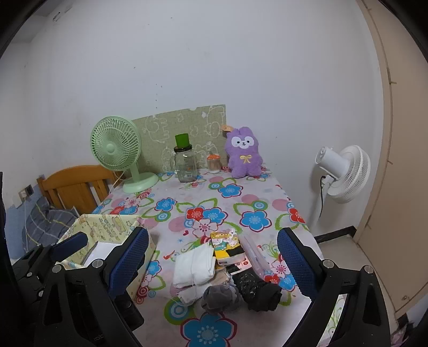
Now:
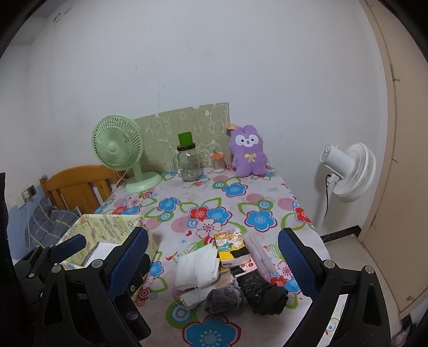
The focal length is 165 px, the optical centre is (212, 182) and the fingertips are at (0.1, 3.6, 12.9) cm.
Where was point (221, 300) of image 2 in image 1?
[217, 296]
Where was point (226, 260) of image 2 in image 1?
[222, 258]
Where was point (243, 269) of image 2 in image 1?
[238, 267]
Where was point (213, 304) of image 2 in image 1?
[210, 301]
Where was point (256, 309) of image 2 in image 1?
[251, 305]
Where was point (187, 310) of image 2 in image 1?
[185, 307]
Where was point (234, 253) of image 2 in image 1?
[229, 252]
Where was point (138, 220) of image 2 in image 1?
[137, 220]
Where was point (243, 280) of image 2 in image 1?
[238, 278]
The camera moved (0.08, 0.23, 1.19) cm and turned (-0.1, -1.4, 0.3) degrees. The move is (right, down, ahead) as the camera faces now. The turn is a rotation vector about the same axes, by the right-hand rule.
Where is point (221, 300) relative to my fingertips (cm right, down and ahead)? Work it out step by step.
In image 1: (217, 296)
Lens distortion: too large to triangulate
Depth ~ 17.8 cm
Right of the camera ~ 1.2 cm
Down from the camera ~ 15.6 cm
From the fingertips = (right, down, depth) - fingertips = (1.2, 15.6, 17.8) - (0.1, 3.6, 12.9) = (1.1, 12.0, 4.9) cm
Between the fingers? no
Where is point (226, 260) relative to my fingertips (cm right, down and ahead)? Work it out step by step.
In image 1: (222, 258)
Lens distortion: small
With the camera's turn undone = (222, 258) rotated by (0.1, 1.4, -0.3) degrees = (226, 258)
Parallax in y = 258 - 260 = -2 px, too small to triangulate
Depth ~ 24.6 cm
Right of the camera ~ 2.3 cm
Down from the camera ~ 12.6 cm
From the fingertips = (right, down, depth) - fingertips = (2.3, 12.6, 24.6) - (0.1, 3.6, 12.9) = (2.2, 9.0, 11.7) cm
Between the fingers? no
